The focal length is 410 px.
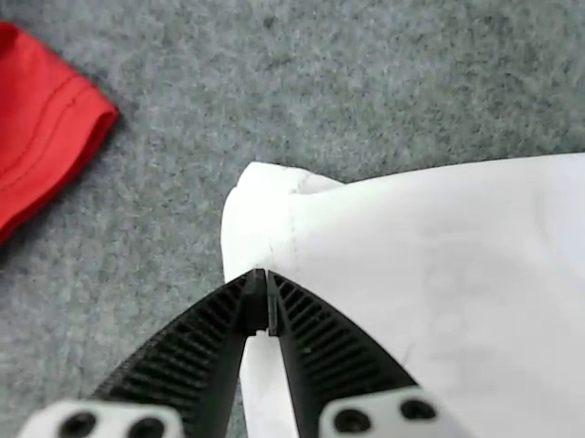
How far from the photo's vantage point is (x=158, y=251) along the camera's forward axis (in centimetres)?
14.0

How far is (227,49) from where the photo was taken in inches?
5.45

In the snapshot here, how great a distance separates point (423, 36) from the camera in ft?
0.454

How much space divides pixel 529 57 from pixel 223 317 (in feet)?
0.422

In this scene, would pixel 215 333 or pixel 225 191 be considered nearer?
pixel 215 333

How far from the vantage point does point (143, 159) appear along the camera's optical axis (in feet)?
0.457

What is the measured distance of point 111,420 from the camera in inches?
2.86

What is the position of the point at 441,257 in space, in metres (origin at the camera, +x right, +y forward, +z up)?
(0.050, 0.130, -0.014)

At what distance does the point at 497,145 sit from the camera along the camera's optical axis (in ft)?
0.453

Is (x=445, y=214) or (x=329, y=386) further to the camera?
(x=445, y=214)

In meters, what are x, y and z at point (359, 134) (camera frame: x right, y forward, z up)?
(0.026, 0.139, 0.027)

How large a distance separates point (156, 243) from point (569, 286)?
131 mm

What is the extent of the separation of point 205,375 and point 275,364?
5.3 centimetres

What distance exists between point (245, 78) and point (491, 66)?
0.081 meters

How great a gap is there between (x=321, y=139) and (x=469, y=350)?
0.082m

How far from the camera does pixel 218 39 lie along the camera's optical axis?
0.454 ft

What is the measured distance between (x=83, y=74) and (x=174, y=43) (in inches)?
1.24

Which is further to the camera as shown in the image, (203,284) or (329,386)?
(203,284)

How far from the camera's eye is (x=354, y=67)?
138mm

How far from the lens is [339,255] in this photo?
131 mm

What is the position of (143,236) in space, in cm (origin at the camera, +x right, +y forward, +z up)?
(-4.6, 14.0, -0.8)
